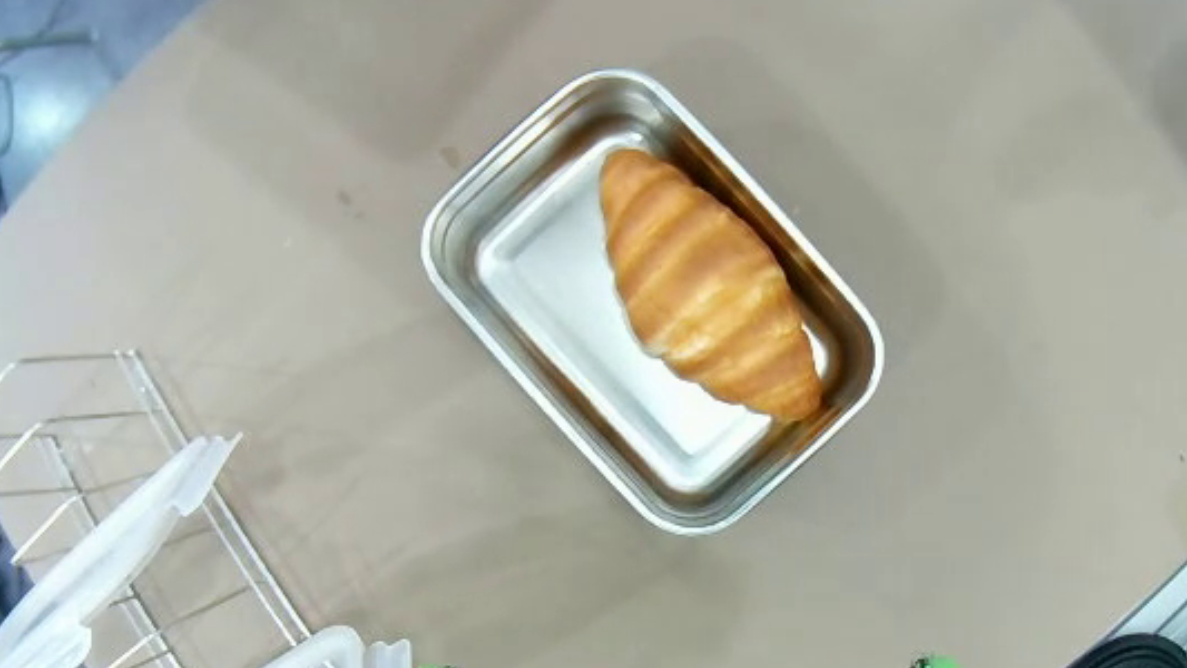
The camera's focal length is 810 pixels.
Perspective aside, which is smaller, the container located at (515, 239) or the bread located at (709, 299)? The bread.
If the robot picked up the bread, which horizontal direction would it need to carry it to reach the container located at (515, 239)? Left.
